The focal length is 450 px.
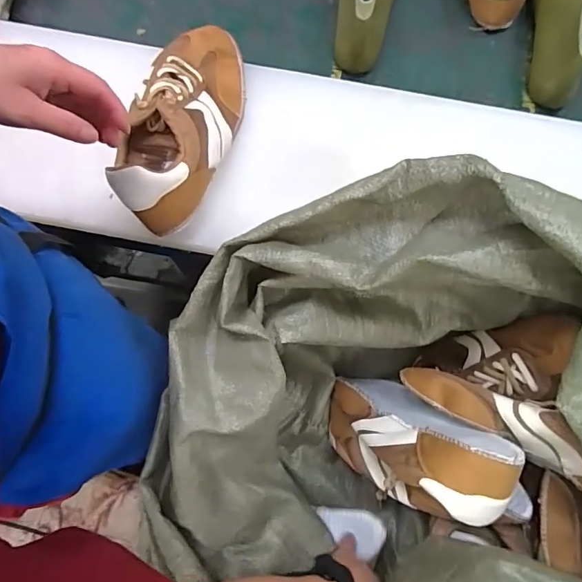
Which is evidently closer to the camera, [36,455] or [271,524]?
[36,455]

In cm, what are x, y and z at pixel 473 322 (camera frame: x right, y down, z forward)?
(19.7, 3.4, 49.2)

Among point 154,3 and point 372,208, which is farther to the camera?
point 154,3

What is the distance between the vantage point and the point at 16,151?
55.1cm

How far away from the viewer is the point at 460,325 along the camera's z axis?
493 millimetres

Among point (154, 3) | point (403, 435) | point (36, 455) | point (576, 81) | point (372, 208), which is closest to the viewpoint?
point (36, 455)

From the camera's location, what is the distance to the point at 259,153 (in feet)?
1.851

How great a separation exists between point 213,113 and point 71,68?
0.198 metres

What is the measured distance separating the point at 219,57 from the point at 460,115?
30.0 centimetres

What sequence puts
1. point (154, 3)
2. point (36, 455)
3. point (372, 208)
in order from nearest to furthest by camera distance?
1. point (36, 455)
2. point (372, 208)
3. point (154, 3)

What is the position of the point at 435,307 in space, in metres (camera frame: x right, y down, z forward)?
(0.156, 0.019, 0.493)

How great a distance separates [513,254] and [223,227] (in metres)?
0.311

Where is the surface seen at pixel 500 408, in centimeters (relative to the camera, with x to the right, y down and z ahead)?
(19.9, 11.3, 43.4)

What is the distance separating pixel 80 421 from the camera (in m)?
0.384

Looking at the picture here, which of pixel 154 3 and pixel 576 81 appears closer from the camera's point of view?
pixel 576 81

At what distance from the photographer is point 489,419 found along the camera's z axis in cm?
44.0

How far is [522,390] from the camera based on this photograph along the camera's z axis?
472mm

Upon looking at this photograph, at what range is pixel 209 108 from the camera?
509 millimetres

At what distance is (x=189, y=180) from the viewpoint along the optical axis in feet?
1.512

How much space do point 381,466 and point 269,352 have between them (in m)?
0.207

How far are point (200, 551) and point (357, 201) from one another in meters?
0.380

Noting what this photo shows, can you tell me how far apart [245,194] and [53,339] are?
292mm

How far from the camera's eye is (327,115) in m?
0.568
